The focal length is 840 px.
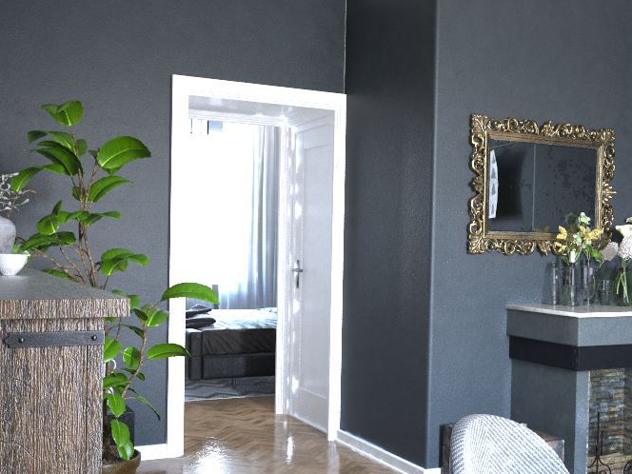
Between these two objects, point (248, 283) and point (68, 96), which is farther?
point (248, 283)

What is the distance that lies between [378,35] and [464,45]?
714 millimetres

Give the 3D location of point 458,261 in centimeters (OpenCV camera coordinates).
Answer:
(78, 13, 461)

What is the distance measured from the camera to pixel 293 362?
6.33 m

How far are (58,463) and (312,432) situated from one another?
4125 mm

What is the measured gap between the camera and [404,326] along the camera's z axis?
4.79 meters

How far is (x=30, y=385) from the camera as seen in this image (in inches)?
68.8

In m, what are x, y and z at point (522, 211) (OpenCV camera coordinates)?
(1.18, -0.14, 4.76)

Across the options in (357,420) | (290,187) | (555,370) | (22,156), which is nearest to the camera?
(555,370)

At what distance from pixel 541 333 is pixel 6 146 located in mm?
3080

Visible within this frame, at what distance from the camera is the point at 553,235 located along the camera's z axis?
4837 millimetres

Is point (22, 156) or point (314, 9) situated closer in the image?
point (22, 156)

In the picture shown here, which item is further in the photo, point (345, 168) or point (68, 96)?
point (345, 168)

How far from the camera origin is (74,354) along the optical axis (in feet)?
5.85

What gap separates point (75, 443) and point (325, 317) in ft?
13.5

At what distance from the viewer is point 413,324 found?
185 inches

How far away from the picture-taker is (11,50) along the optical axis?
15.7 ft

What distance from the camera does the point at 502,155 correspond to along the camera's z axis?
15.4 ft

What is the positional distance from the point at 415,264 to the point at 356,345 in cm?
90

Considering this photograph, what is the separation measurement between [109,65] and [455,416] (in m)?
2.80

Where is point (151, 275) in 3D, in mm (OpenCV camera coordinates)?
(-968, 230, 5080)

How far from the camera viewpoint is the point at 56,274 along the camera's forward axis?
3.89 metres

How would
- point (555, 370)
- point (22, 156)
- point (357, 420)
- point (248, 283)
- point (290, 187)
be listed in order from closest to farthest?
point (555, 370)
point (22, 156)
point (357, 420)
point (290, 187)
point (248, 283)
